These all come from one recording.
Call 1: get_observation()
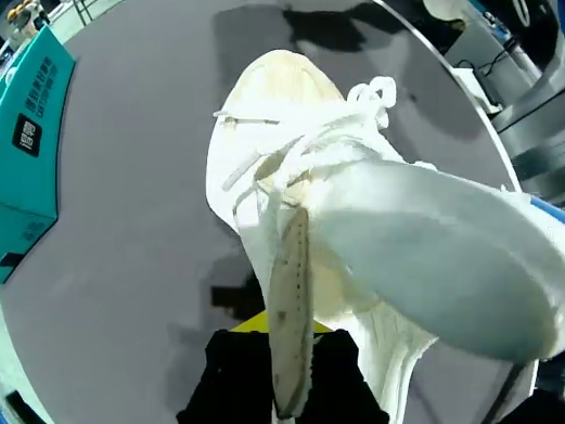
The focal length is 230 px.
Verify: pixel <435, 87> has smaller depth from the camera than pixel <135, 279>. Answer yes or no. No.
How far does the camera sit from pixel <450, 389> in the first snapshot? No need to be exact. 158 millimetres.
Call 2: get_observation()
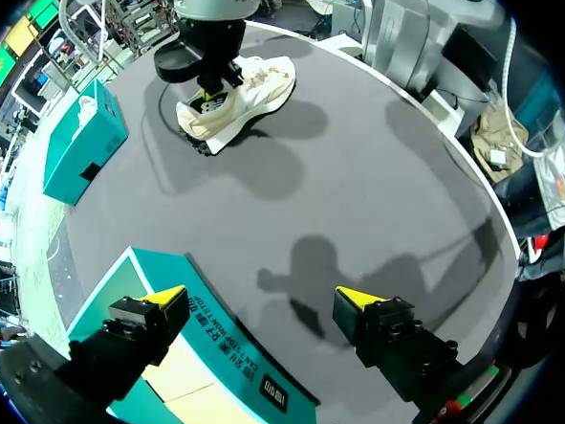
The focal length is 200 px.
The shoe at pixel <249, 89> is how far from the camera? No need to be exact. 317 millimetres.
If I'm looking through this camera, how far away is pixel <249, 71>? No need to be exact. 300 millimetres.
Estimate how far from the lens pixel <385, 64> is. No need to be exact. 560 millimetres.
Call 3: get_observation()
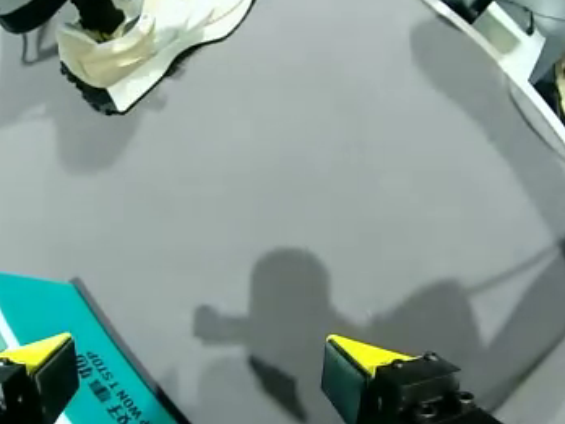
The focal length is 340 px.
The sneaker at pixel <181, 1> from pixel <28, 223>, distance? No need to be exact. 301 millimetres.
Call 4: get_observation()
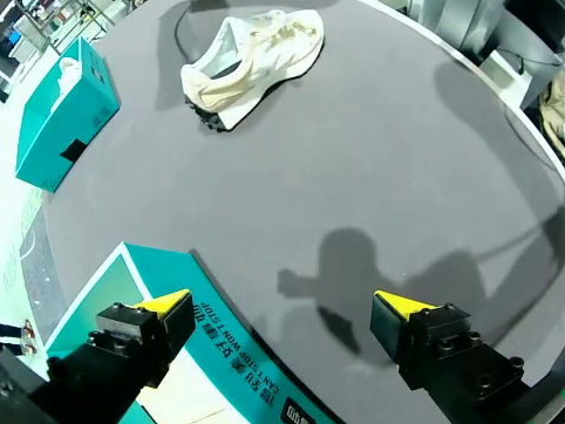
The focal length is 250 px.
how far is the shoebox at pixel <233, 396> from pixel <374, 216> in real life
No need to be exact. 267 millimetres.
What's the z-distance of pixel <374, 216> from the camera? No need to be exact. 311 millimetres.
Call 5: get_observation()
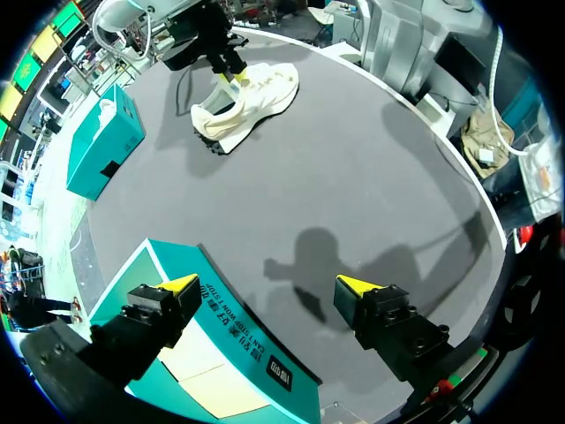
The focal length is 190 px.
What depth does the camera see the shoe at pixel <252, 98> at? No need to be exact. 311 millimetres.
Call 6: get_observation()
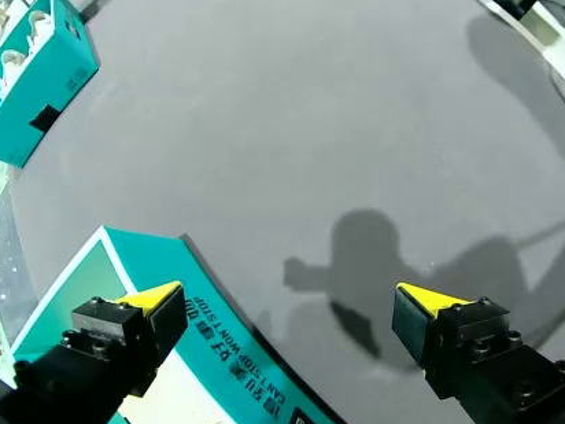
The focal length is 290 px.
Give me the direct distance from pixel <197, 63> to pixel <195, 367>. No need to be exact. 398 millimetres.
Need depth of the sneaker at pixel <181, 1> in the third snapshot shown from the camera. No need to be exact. 304 millimetres.
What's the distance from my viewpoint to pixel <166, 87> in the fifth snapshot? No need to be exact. 493 millimetres.
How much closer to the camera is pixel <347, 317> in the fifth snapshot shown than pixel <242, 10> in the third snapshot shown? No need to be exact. 284 millimetres.
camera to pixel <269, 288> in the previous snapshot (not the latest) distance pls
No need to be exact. 302 millimetres.
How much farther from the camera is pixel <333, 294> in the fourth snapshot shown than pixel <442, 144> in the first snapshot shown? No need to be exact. 81 millimetres.
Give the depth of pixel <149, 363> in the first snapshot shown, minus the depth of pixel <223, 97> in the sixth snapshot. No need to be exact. -203 millimetres.
